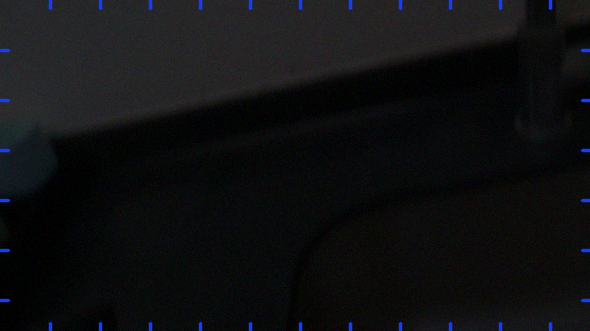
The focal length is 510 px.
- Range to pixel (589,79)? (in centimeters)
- 36.4 centimetres from the camera.
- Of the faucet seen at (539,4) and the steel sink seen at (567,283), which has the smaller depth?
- Looks like the faucet.
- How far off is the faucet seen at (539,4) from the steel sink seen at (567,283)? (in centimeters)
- approx 24.1 centimetres
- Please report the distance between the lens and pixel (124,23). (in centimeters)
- Approximately 48.3 centimetres.
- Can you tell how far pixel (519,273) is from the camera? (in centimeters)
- 41.8 centimetres.
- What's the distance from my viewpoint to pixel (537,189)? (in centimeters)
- Looks like 37.1 centimetres.
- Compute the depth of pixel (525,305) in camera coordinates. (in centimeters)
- 42.2 centimetres, roughly.
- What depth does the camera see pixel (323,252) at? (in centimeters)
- It's about 38.6 centimetres away.
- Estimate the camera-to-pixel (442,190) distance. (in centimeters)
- It's about 38.1 centimetres away.
